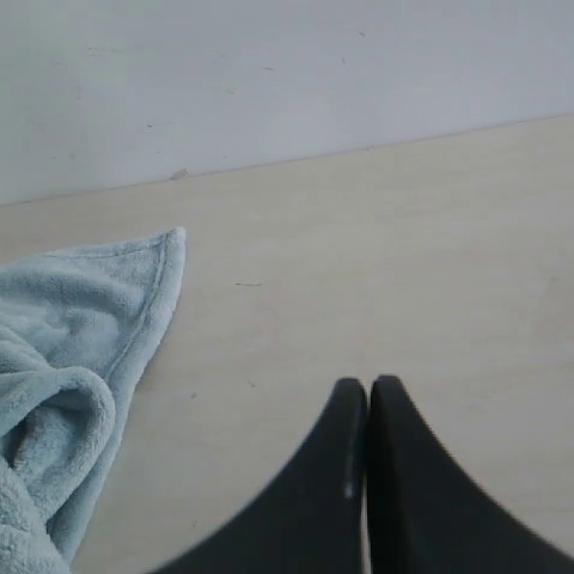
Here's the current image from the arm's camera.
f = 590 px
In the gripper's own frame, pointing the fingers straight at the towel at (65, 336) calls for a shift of 23.0 centimetres left and 14.3 centimetres down.
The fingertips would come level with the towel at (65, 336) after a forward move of 30.4 centimetres.
